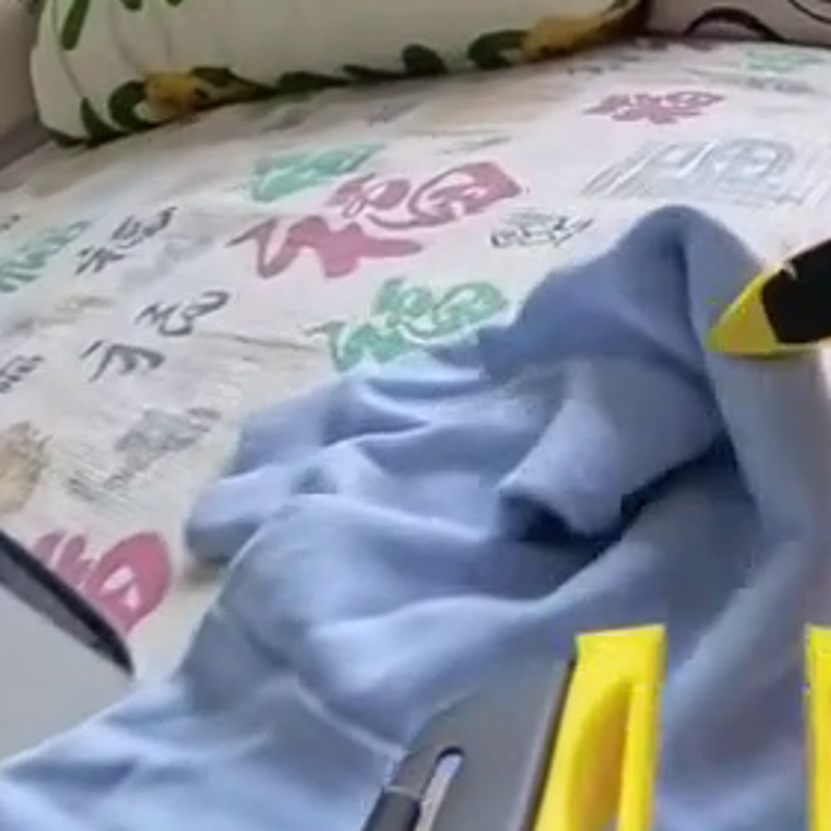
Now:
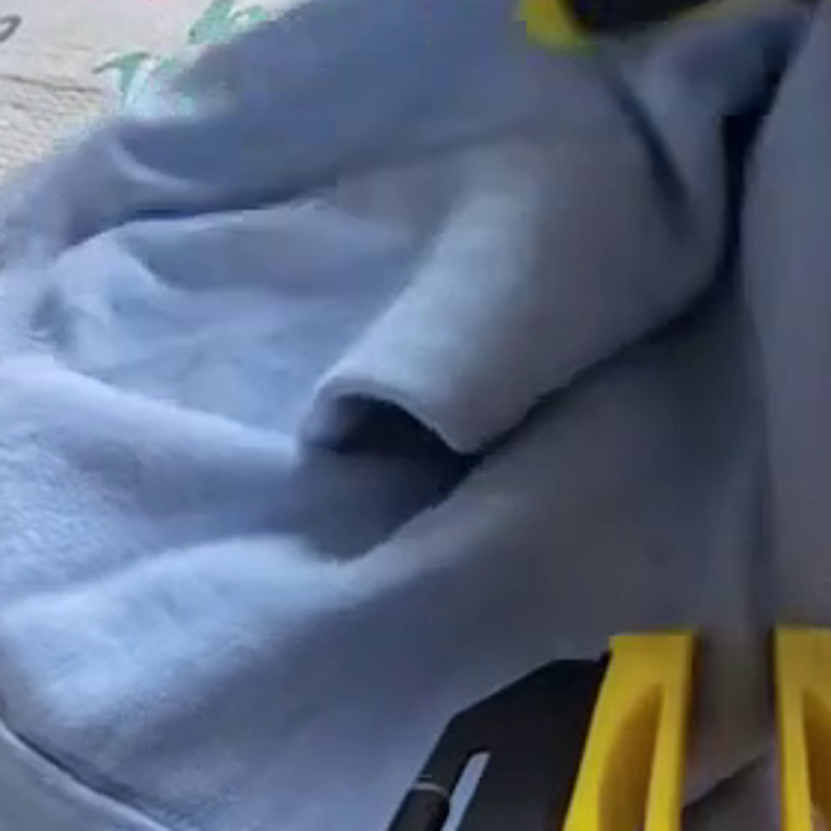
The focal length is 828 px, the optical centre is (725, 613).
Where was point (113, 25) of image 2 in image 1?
[309, 299]
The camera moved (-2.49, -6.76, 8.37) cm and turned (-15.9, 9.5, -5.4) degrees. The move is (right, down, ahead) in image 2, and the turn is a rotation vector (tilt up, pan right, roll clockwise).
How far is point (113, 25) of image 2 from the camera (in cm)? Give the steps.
Match in image 1: (309, 299)
Lens distortion: too large to triangulate
Depth by eye ≈ 25.5 cm
